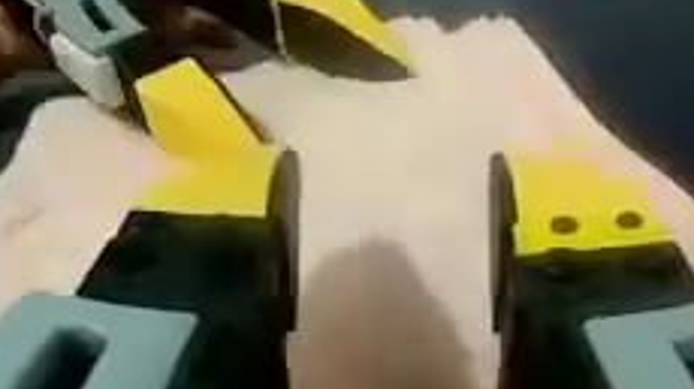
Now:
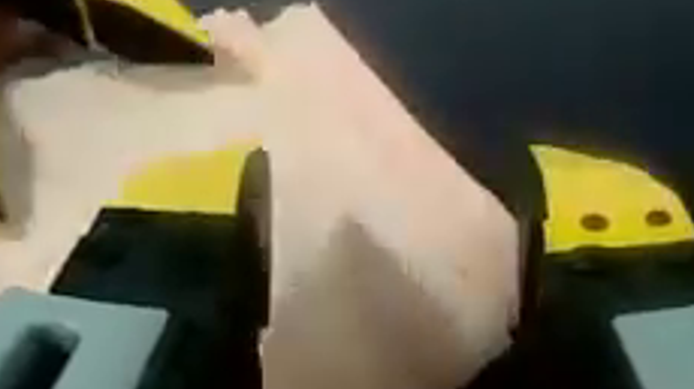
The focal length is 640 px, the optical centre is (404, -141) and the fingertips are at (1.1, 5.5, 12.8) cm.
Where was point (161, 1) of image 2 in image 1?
[351, 9]
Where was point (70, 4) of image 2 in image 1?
[266, 8]
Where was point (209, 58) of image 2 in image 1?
[398, 67]
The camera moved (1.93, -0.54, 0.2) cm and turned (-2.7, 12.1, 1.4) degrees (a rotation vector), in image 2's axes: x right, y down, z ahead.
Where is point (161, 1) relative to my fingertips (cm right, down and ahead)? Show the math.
In image 1: (351, 9)
Lens distortion: too large to triangulate
Depth by eye ≈ 20.4 cm
Right of the camera ≈ -8.3 cm
Down from the camera ≈ 4.9 cm
Offset = (right, down, depth) − fingertips = (-8.3, 4.9, 20.4) − (1.1, 5.5, 12.8) = (-9.4, -0.6, 7.6) cm
Is that point where the fingertips would close? no
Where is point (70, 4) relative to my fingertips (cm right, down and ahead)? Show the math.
In image 1: (266, 8)
Lens distortion: too large to triangulate
Depth by eye ≈ 20.4 cm
Right of the camera ≈ -12.0 cm
Down from the camera ≈ 5.2 cm
Offset = (right, down, depth) − fingertips = (-12.0, 5.2, 20.4) − (1.1, 5.5, 12.8) = (-13.1, -0.3, 7.6) cm
Is that point where the fingertips would close? no
